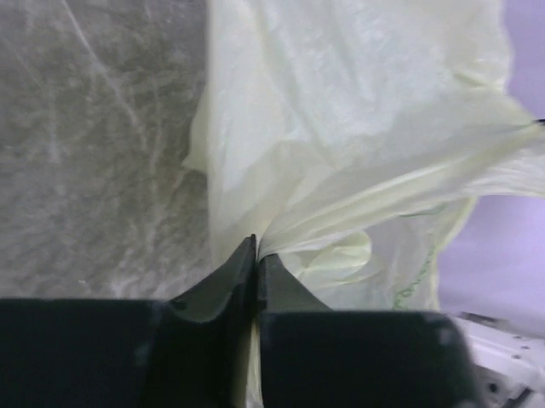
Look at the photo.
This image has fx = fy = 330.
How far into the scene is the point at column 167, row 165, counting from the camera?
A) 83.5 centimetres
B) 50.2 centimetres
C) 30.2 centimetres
C) 30.2 centimetres
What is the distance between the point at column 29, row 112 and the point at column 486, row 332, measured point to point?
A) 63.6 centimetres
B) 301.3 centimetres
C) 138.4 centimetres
A) 63.6 centimetres
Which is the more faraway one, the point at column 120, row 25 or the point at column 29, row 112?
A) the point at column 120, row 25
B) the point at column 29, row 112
A) the point at column 120, row 25
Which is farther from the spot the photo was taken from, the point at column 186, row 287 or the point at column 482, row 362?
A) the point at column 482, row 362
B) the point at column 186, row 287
A) the point at column 482, row 362
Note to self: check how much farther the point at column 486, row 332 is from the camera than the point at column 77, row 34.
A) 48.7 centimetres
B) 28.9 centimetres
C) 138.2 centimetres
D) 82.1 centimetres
B) 28.9 centimetres
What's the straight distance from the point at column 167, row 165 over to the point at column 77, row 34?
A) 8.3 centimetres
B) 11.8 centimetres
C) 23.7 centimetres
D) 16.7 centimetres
B) 11.8 centimetres
